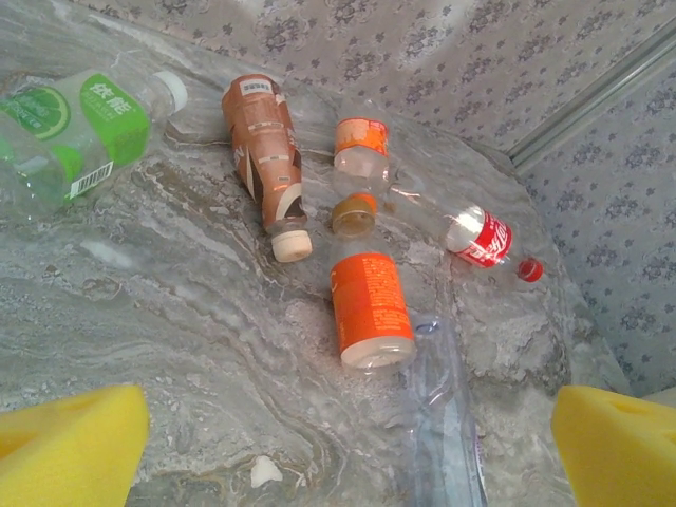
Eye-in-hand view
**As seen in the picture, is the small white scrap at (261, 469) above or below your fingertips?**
below

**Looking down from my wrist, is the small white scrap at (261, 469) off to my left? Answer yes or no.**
yes

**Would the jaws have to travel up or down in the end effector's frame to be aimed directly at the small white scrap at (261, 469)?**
down

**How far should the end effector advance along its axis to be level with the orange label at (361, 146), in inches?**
14.5 inches

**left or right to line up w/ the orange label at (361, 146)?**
right

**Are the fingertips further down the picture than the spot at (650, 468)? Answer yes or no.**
no

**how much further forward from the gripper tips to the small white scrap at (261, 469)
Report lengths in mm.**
111 millimetres

